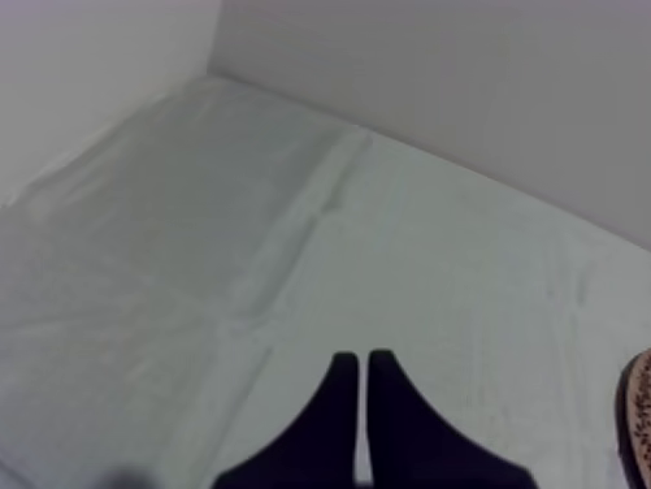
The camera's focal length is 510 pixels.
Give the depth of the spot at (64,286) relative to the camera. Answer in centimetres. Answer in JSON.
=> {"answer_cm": 34.7}
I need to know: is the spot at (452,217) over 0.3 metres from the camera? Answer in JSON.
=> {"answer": true}
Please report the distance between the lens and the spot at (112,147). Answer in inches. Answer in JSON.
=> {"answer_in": 19.7}
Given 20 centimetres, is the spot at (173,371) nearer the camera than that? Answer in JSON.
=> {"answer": false}
